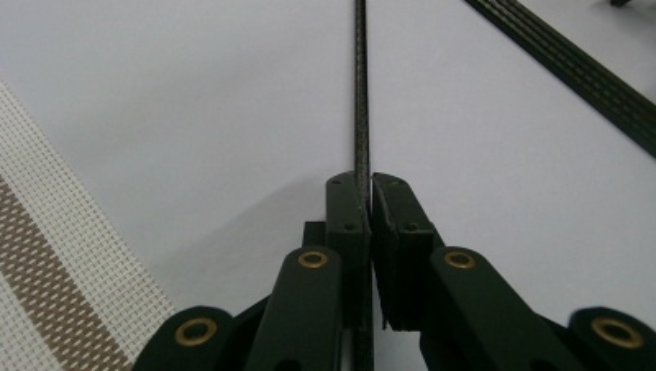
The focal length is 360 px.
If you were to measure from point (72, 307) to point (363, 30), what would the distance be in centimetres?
13.4

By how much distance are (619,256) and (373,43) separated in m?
0.12

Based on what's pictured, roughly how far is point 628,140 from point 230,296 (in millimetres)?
167

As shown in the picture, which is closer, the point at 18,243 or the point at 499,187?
the point at 18,243

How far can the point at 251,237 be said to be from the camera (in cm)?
10.3

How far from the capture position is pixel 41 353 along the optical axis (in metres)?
0.08

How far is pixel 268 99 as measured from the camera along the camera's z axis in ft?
0.41

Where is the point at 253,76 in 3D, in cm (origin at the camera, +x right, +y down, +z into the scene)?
(-2.7, -3.9, 12.7)

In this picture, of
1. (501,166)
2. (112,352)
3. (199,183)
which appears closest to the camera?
(112,352)

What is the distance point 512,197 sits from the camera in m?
0.12

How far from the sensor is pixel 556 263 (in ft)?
0.38

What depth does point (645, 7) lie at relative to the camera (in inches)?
7.47

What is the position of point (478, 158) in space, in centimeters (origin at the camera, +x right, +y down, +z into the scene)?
(5.4, -1.0, 12.8)

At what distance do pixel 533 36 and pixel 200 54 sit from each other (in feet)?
0.47

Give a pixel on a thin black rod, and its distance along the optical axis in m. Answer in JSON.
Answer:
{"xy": [361, 84], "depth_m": 0.132}

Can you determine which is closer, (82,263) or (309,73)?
(82,263)

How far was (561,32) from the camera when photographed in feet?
0.55

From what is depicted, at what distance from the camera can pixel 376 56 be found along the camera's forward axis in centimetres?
14.0
